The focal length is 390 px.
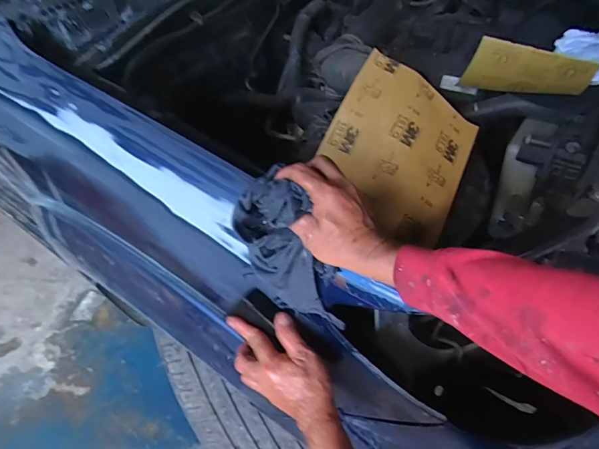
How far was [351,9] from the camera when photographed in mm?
1073

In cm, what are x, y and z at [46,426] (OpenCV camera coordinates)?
(-98.4, 79.5, 164.5)

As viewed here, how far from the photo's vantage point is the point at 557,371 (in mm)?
268

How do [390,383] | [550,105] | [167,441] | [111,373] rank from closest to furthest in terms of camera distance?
[390,383] → [550,105] → [167,441] → [111,373]

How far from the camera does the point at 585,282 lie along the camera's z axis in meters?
0.265

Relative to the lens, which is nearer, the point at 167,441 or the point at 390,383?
the point at 390,383

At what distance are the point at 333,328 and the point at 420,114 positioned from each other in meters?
0.365

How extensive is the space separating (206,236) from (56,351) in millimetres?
1703

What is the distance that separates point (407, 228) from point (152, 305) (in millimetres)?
447

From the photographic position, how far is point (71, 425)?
5.305 feet

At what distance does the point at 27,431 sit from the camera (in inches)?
64.60

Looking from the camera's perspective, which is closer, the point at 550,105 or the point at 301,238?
the point at 301,238

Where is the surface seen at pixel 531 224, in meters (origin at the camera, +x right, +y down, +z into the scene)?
(0.385, 0.001, 0.615)

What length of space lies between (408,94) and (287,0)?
0.681 m

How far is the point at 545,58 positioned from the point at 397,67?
34.4 centimetres

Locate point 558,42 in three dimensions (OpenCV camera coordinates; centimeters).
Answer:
(57.0, -40.1, 80.7)

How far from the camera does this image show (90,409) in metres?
1.636

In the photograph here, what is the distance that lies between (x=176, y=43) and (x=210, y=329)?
0.708m

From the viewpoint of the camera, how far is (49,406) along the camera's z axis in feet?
5.537

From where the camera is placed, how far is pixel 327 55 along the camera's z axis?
0.804 meters

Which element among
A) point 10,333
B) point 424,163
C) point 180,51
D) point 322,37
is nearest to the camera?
point 424,163

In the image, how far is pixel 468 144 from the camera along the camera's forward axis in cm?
64.4

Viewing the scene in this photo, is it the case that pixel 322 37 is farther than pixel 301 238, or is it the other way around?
pixel 322 37
